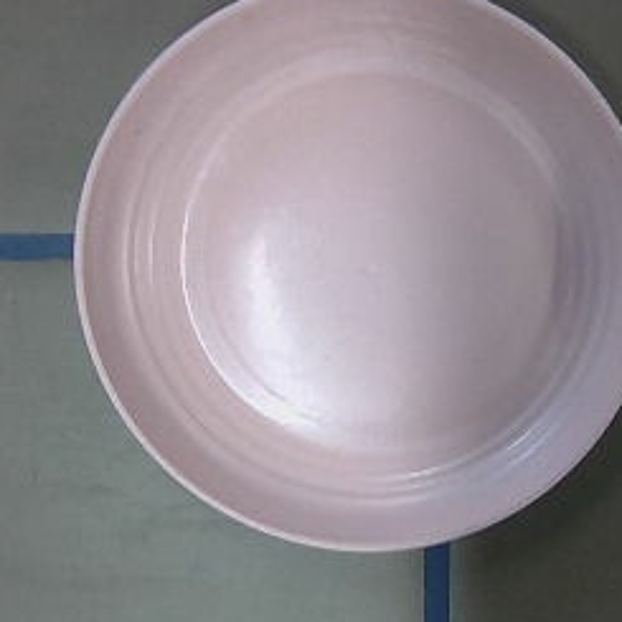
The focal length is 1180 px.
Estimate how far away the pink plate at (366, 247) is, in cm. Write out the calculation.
Physical size ≈ 20.2 cm
Opposite edges: (160, 57), (569, 467)
Size in pixels = √((569 - 160)² + (467 - 57)²) = 579 px
Depth = focal length × physical size / size in pixels = 1180 × 20.2 / 579 = 41.2 cm
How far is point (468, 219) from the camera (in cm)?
42.9
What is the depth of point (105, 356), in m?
0.417
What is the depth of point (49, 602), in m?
0.461
